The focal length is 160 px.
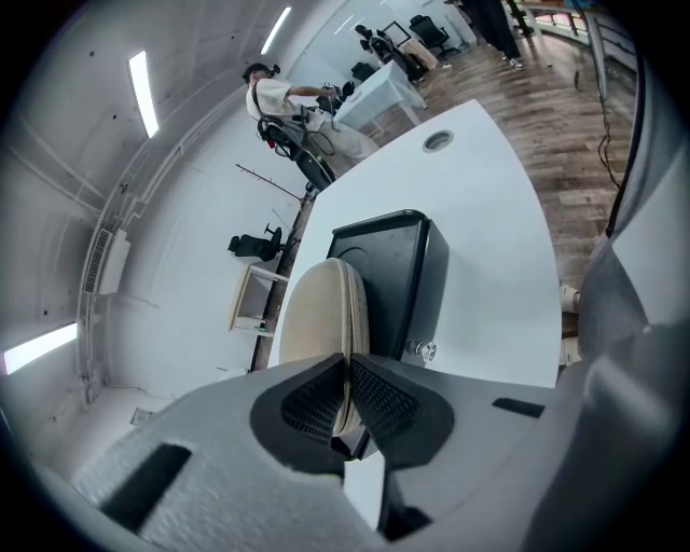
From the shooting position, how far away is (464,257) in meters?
0.156

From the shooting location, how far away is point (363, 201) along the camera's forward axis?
0.345 metres

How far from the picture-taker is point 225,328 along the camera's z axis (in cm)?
237.3

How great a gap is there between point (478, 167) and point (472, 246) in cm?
12.5

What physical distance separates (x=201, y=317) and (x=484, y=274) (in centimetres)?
330.4

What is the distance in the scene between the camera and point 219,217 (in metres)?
2.315

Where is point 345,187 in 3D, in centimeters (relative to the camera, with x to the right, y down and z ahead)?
(0.0, -25.5, 44.1)

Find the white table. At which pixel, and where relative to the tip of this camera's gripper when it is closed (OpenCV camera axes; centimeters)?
(484,248), offset (13.9, -8.1, 3.1)

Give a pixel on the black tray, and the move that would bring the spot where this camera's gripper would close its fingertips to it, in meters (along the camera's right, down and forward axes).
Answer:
[394, 264], offset (0.036, -0.062, 0.034)

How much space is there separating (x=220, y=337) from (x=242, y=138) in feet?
12.622

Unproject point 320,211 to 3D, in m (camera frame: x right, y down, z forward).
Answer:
(-0.082, -0.206, 0.514)

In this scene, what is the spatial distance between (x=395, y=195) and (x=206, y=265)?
3.074 meters

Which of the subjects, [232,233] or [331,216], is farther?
[232,233]

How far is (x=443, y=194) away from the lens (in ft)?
0.651

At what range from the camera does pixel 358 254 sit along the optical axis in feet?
0.606

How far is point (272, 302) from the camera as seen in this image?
9.119 feet

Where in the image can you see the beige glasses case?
[320,312]

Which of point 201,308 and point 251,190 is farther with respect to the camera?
point 251,190

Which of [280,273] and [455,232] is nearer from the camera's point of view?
[455,232]

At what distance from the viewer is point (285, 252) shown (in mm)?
2978
